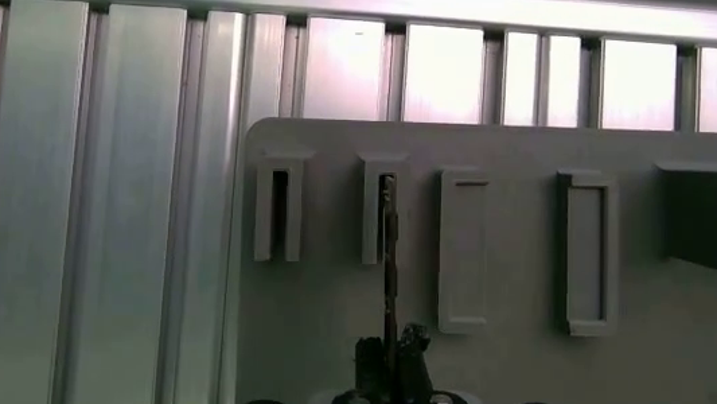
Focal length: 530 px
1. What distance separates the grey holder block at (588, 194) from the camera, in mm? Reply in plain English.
Measured from the camera, the grey holder block at (588, 194) is 195 millimeters away.
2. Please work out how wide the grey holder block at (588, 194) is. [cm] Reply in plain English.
The grey holder block at (588, 194) is roughly 1.9 centimeters across.
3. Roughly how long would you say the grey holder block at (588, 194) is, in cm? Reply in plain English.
At its longest, the grey holder block at (588, 194) measures roughly 5.9 centimeters.
